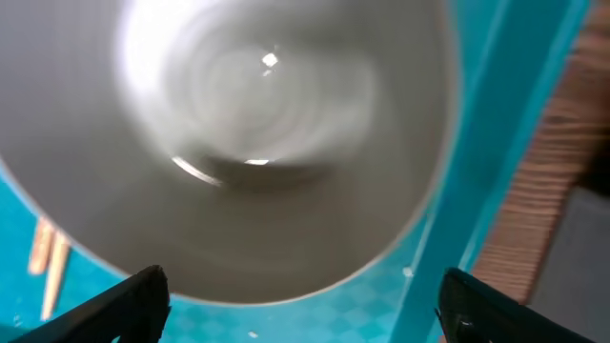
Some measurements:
Input: Seen from my wrist camera, is the pale bowl at 249,143 above or below my line, and how far, in mm? Roughly is fine.
Output: 29 millimetres up
Input: In gripper-forward terms, how far away is the pale bowl at 249,143 from the tips, in mm? Roughly is fine.
Output: 47 millimetres
Input: Does the end effector have to travel left to line up with the pale bowl at 249,143?
Output: Yes
